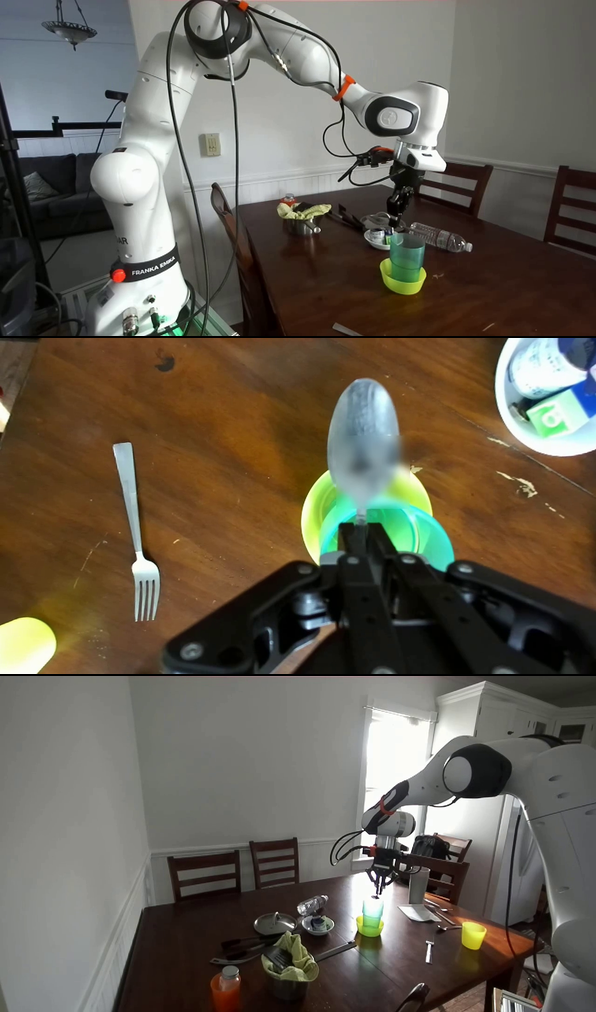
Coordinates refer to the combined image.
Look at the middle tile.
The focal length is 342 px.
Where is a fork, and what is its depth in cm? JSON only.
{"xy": [131, 501], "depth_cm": 35.5}
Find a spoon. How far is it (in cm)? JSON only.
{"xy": [363, 426], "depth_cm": 16.5}
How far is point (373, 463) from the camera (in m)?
0.166
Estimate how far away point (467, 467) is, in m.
0.350
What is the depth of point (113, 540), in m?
0.364
